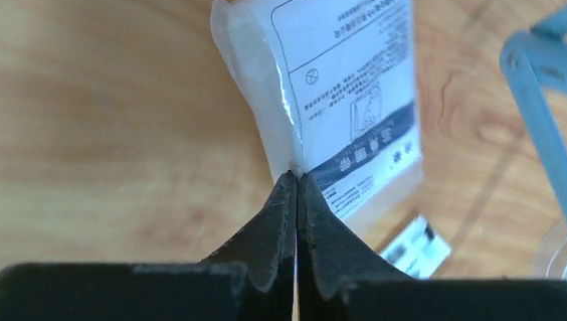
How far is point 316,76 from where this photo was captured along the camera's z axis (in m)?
0.146

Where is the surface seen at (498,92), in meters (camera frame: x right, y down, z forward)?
(0.116, -0.037, 0.227)

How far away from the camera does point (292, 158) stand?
152 mm

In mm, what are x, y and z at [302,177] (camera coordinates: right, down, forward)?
(6, 5, 141)

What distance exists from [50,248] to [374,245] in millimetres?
155

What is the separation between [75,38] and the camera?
12.3 centimetres

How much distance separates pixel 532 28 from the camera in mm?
163

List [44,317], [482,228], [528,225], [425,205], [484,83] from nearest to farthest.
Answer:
[44,317] < [484,83] < [425,205] < [482,228] < [528,225]

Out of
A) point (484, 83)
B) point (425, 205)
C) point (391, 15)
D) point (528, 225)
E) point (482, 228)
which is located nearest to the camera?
point (391, 15)

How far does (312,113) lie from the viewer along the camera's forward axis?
14.9cm

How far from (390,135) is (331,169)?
31 millimetres

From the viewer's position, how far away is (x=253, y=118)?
163 millimetres

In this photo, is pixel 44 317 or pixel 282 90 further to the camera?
pixel 282 90

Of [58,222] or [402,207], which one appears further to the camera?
[402,207]

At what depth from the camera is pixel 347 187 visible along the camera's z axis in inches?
6.66

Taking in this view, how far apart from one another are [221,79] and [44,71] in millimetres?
53

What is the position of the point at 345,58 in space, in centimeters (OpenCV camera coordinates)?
(2.2, -3.6, 14.9)

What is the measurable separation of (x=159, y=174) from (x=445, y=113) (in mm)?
141

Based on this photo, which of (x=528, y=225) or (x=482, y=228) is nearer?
(x=482, y=228)

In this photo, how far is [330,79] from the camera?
0.487ft

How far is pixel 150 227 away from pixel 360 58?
99 millimetres

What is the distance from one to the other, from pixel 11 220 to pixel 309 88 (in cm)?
10.3

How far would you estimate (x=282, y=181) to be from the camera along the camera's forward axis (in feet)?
0.439
